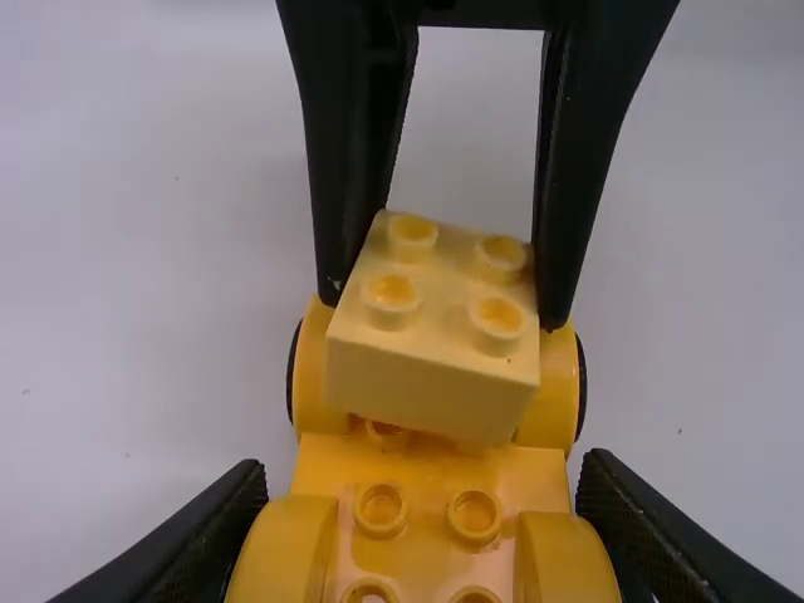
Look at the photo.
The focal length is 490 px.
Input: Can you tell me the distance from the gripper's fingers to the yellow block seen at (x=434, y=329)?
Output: about 3.6cm
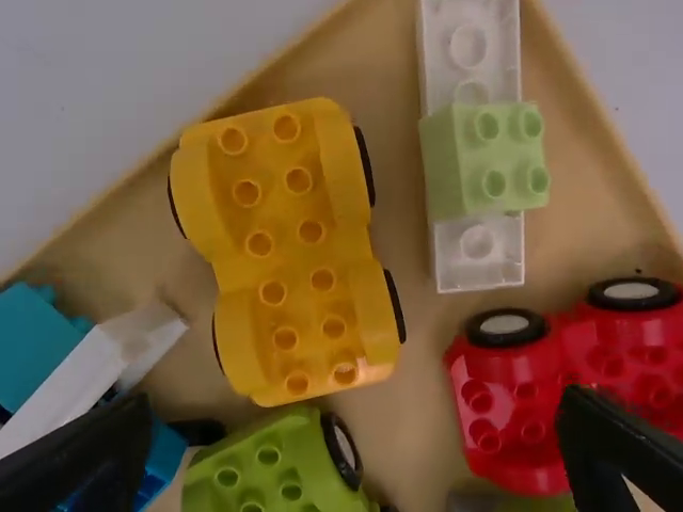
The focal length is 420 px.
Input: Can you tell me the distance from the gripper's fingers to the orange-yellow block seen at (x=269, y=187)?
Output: about 7.1cm
